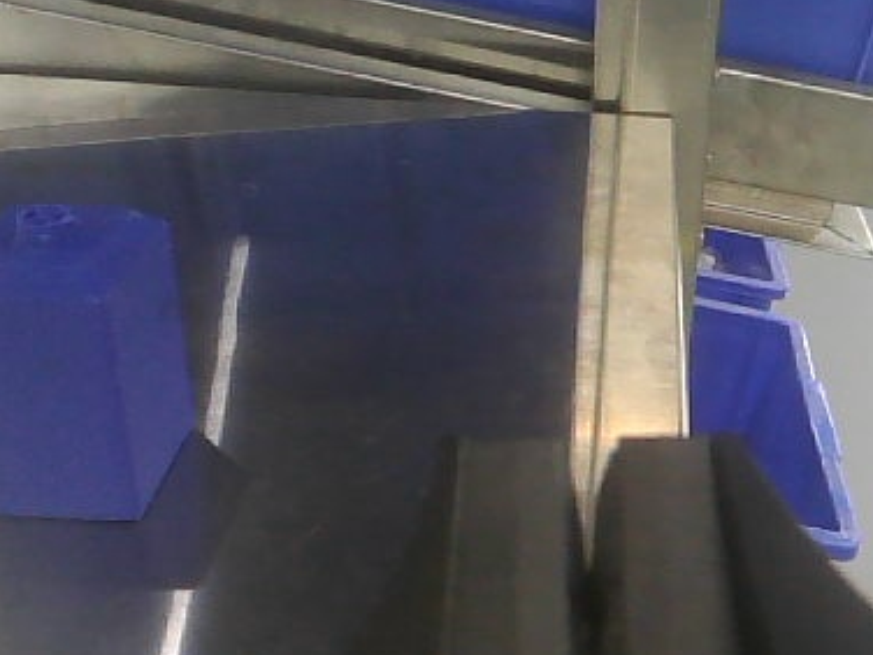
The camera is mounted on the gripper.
How far away from the fingertips is the small boxy blue plastic block @ (56, 317)? Measure in cm.
21.5 centimeters

